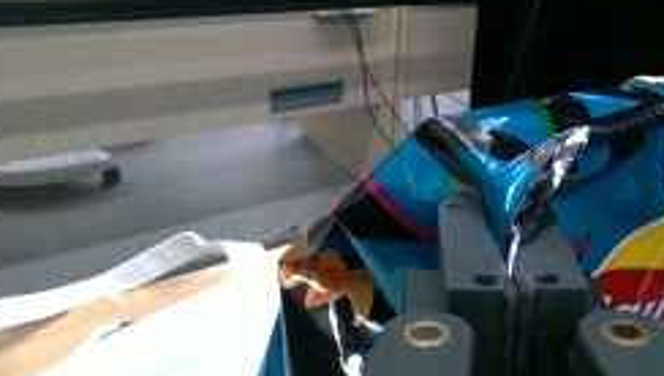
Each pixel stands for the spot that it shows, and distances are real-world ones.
Give an estimate of the distance between the point at (319, 271) and the point at (458, 9). Reply in plain English. That's roughly 5.6 ft.
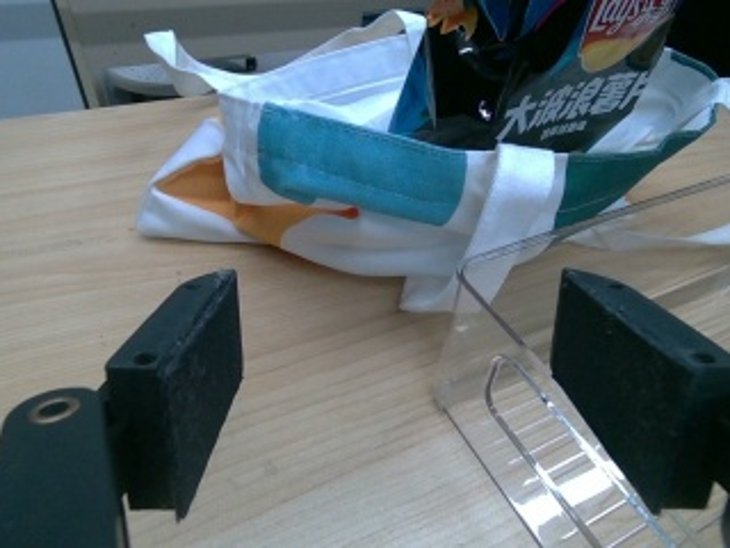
Give an estimate of the distance between the point at (564, 117) and the point at (195, 30). Reply in plain English. That's roughly 4.3 ft.
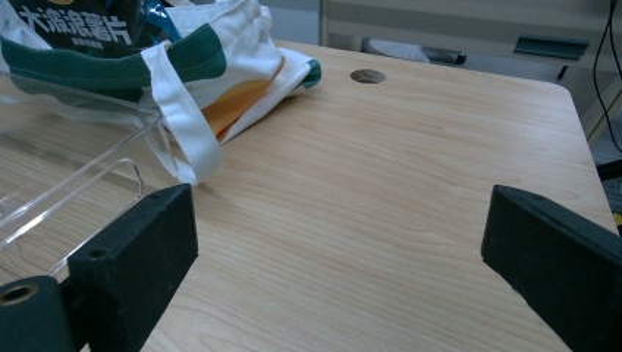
Give an estimate of the distance between the point at (172, 319) and the point at (605, 204). Reply in plain English. That's roughly 1.1 ft.
